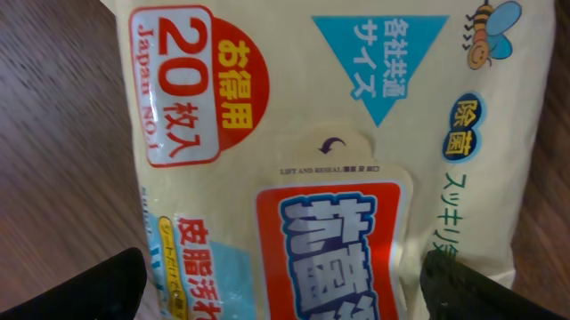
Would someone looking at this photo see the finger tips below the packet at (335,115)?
yes
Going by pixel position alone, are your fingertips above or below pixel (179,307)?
above
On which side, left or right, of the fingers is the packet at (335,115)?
right
